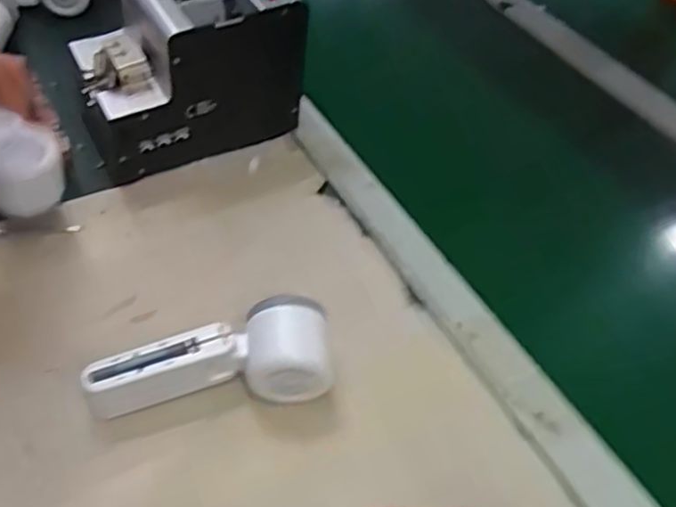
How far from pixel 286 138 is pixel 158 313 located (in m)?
0.22

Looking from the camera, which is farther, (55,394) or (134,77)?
(134,77)

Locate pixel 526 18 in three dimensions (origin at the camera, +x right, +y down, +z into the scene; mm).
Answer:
(218, -279, 855)

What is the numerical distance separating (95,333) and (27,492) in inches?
4.65

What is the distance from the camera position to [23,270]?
52.8cm

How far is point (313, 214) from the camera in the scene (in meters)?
0.60

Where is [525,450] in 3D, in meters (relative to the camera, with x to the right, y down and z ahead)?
(0.117, 0.125, 0.494)

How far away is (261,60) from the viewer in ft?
1.90

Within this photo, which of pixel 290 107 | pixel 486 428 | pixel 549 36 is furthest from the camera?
pixel 549 36

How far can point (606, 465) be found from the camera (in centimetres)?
50.0

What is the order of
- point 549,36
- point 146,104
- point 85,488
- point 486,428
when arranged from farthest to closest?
point 549,36
point 146,104
point 486,428
point 85,488

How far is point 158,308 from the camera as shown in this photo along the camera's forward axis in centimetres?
53.2

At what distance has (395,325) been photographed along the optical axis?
54.2 cm

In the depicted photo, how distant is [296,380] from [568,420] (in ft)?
0.61

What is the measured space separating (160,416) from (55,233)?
18.9 centimetres

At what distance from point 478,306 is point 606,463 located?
0.14 meters

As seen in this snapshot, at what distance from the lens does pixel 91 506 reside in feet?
1.44

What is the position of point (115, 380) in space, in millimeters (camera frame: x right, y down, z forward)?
(-145, 82, 449)

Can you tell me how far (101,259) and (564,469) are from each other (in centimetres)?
36.1

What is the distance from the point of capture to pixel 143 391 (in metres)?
0.48

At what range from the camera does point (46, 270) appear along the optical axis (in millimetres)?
531

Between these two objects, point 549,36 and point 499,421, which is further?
point 549,36

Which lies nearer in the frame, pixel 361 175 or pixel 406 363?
pixel 406 363
